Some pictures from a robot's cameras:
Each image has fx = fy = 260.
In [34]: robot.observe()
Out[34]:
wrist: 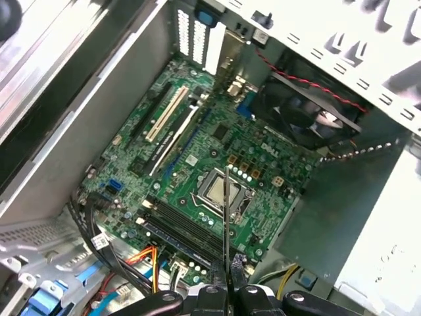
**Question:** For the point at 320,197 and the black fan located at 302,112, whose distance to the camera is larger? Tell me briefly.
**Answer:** The point at 320,197, by depth.

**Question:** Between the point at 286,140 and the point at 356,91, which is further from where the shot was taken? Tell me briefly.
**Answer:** Farther: the point at 286,140

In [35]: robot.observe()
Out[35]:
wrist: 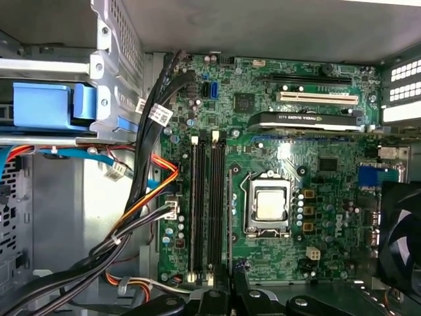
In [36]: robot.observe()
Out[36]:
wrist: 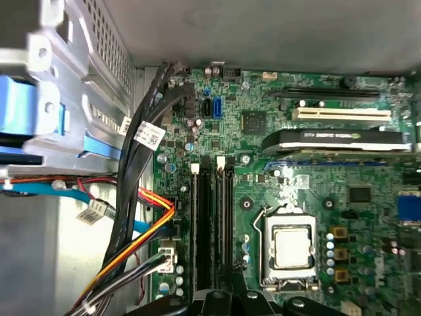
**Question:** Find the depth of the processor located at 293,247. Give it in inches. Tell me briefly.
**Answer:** I'd estimate 8.7 inches.

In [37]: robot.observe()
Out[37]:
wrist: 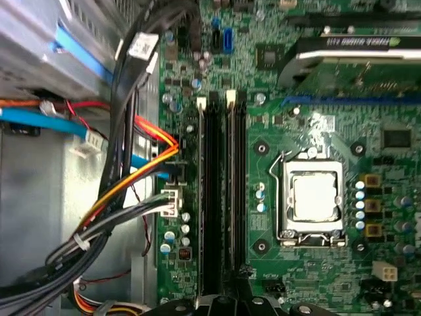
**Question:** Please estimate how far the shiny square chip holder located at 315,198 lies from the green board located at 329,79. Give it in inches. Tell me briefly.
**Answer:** They're about 3.4 inches apart.

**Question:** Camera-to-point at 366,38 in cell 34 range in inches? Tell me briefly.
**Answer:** The depth is 15.7 inches.

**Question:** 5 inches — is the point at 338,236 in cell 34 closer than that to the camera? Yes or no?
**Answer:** No.

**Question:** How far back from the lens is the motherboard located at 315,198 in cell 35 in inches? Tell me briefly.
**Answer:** 11.5 inches or so.

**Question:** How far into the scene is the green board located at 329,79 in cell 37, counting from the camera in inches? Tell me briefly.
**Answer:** Depth: 6.1 inches.

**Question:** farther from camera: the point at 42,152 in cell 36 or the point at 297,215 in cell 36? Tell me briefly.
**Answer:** I think the point at 297,215 in cell 36.

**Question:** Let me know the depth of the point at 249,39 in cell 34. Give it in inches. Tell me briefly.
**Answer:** Looks like 9.4 inches.

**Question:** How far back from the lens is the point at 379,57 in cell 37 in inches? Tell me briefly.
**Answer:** I'd say 5.2 inches.

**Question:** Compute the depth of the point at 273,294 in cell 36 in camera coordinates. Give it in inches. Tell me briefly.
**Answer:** 8.8 inches, roughly.

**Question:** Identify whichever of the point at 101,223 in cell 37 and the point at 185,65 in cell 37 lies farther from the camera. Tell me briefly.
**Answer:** The point at 185,65 in cell 37 is more distant.

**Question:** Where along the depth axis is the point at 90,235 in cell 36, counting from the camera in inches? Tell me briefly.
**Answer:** Depth: 9.1 inches.

